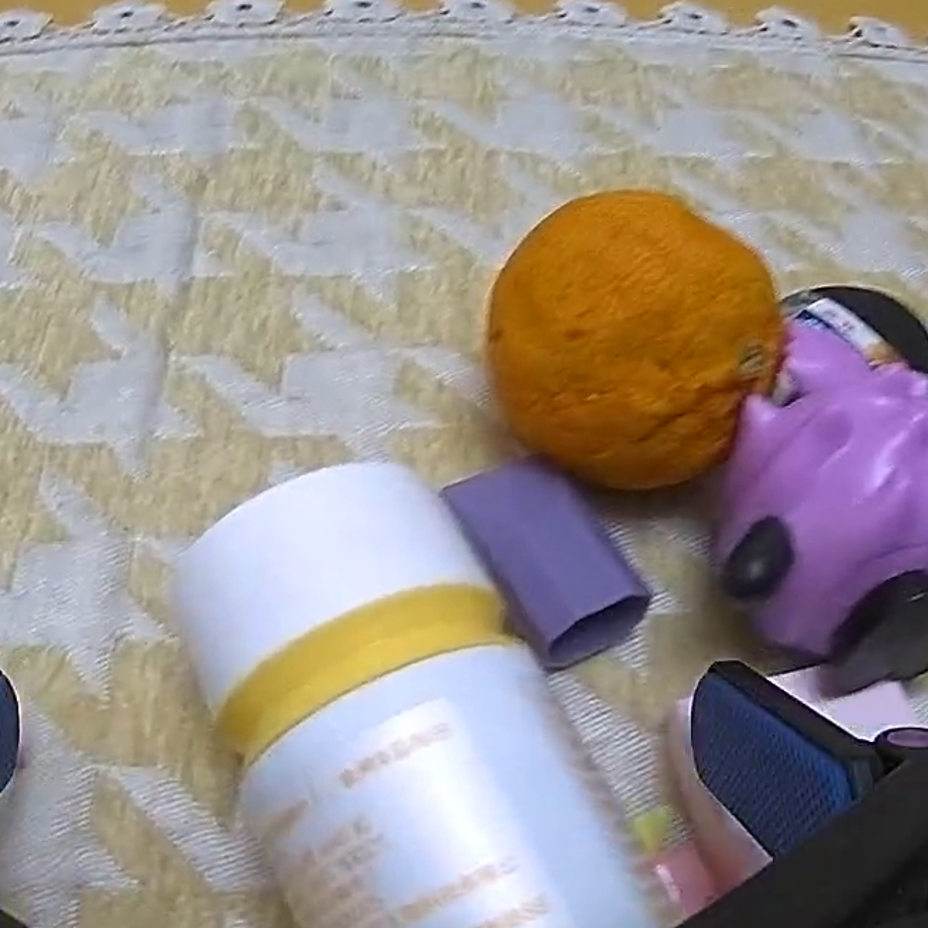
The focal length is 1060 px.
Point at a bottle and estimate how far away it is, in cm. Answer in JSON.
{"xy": [397, 711], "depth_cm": 12.4}
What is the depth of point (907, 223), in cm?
25.3
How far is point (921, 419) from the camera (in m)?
0.152
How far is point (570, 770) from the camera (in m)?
0.123
